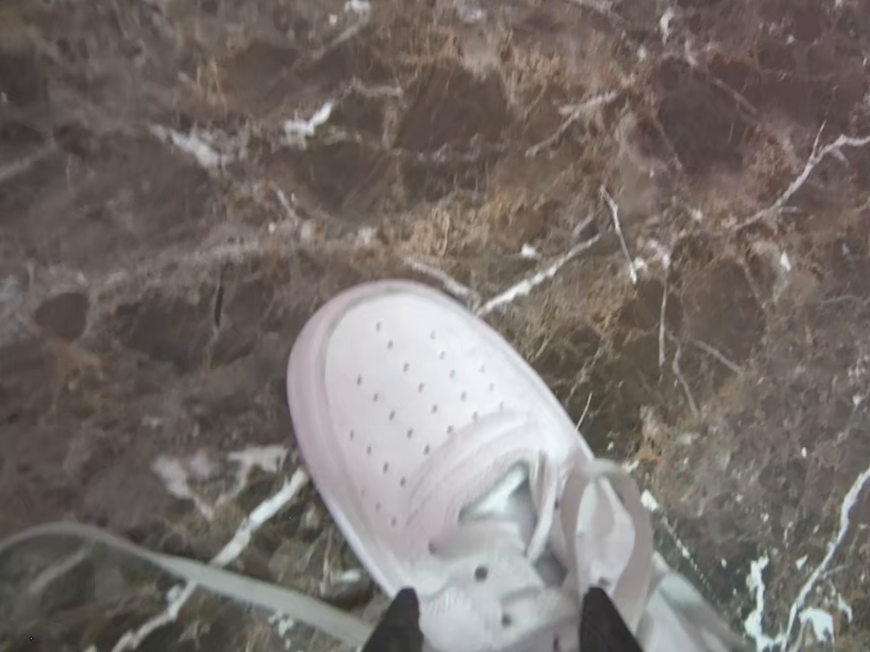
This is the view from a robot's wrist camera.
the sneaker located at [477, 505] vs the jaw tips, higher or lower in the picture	Higher
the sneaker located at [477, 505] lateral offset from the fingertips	Left: 5 millimetres
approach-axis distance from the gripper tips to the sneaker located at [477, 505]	40 millimetres
